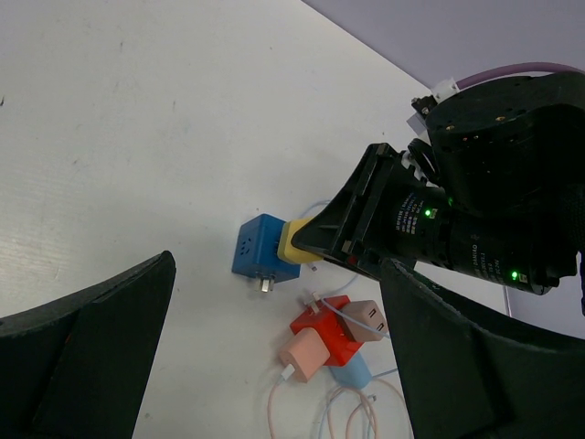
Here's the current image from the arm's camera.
(1) Find which of the blue cube at pixel (x=257, y=260) and the red cube socket at pixel (x=324, y=322) is closer to the robot's fingertips.
[A] the blue cube
[B] the red cube socket
Solution: [A] the blue cube
(2) Are my finger tips less than 400 millimeters off from the yellow plug at pixel (x=289, y=253)?
[A] No
[B] Yes
Solution: [B] Yes
